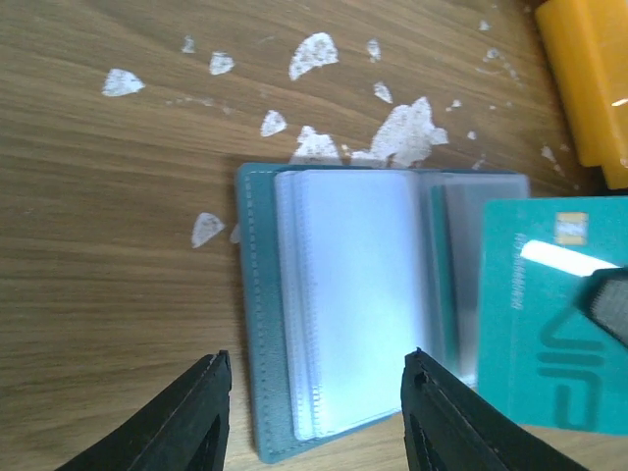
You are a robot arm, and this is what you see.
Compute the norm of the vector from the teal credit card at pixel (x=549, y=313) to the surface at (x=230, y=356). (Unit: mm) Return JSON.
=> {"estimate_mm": 112}
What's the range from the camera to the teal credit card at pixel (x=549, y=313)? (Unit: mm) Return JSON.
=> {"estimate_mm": 133}
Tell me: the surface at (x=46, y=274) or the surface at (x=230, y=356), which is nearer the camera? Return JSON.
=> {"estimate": "surface at (x=46, y=274)"}
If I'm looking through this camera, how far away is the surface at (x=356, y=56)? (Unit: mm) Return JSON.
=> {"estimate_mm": 164}
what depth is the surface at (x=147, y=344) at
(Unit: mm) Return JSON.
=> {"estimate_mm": 120}
